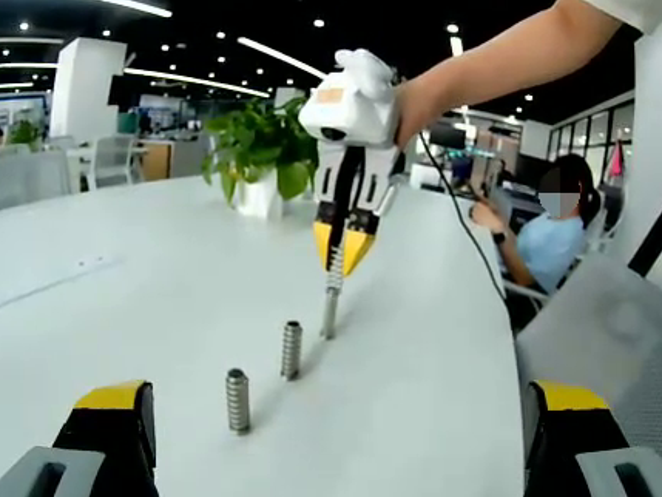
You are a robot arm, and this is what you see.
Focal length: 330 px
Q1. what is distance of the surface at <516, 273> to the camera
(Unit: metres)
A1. around 1.018 metres

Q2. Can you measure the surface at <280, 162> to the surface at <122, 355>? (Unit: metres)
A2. around 0.538 metres

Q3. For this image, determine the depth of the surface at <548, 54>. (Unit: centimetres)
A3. around 23.4 centimetres

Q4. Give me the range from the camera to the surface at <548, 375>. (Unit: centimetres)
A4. around 28.0 centimetres

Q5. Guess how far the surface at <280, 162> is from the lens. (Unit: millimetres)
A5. around 699 millimetres

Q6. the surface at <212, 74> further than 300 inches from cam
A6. nope

